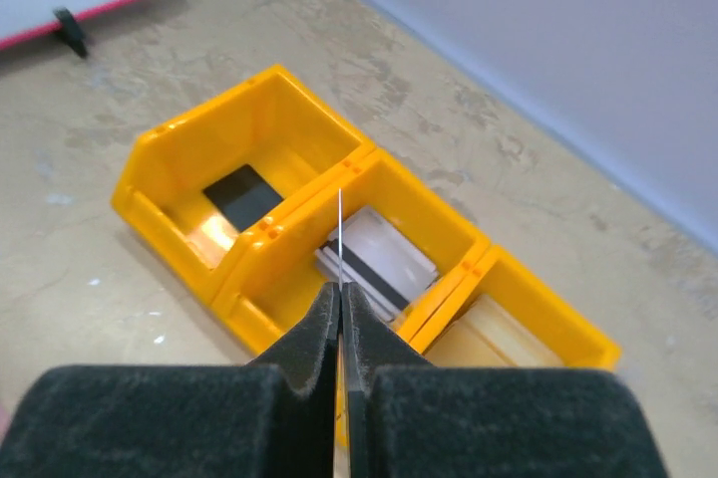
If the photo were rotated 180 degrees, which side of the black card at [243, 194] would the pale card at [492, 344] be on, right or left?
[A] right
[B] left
B
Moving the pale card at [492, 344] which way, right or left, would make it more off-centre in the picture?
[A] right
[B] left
A
